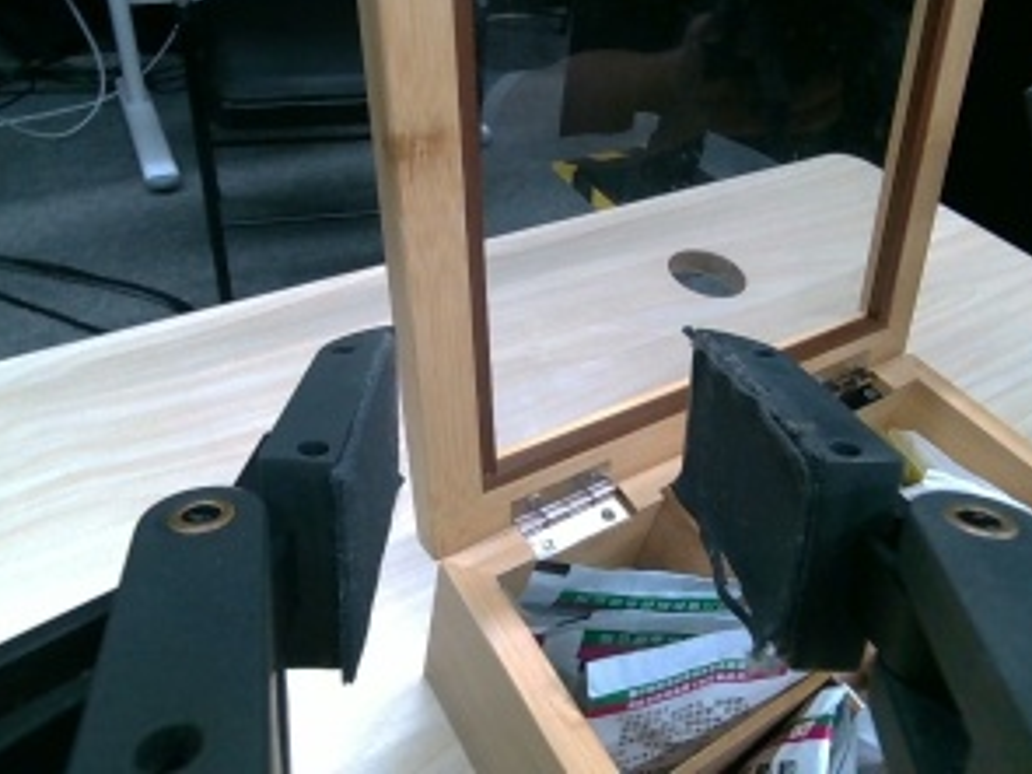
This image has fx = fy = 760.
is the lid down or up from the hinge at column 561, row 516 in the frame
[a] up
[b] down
[a]
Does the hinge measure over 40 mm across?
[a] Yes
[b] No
[b]
